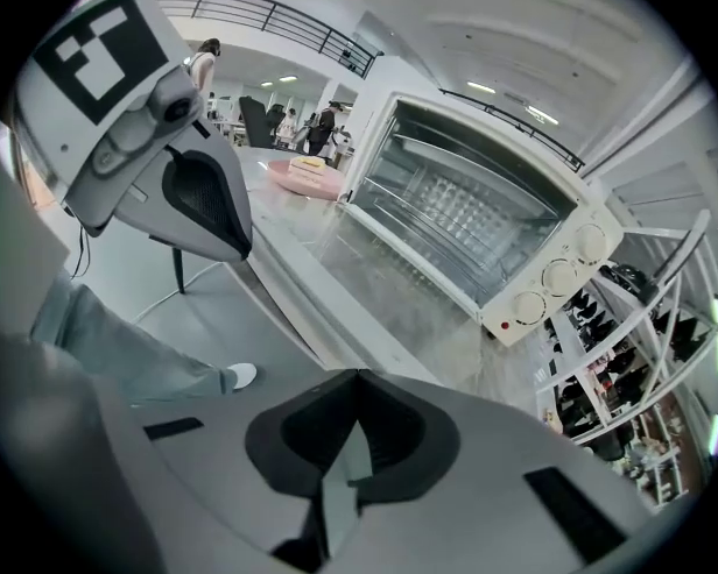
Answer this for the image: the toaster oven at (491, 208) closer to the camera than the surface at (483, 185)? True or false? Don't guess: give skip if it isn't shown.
False.
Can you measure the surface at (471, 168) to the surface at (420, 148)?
It's about 9.3 centimeters.
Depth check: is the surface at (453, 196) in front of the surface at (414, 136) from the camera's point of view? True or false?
False.
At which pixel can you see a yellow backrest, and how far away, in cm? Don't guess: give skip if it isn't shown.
skip
